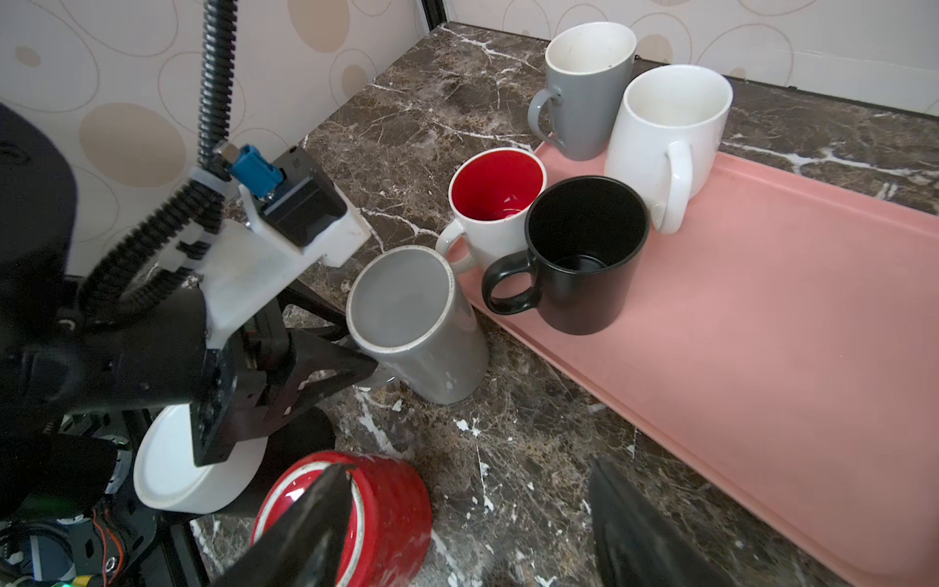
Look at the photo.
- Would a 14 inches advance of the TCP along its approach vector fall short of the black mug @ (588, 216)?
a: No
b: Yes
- a: No
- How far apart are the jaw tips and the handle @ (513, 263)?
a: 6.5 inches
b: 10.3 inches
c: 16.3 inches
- a: 6.5 inches
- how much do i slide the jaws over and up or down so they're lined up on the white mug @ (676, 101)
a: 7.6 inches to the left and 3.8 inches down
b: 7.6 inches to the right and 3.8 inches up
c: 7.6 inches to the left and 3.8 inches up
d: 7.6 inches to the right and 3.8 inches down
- b: 7.6 inches to the right and 3.8 inches up
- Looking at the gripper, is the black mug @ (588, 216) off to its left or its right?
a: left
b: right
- b: right
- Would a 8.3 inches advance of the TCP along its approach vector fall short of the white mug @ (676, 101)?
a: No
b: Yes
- b: Yes
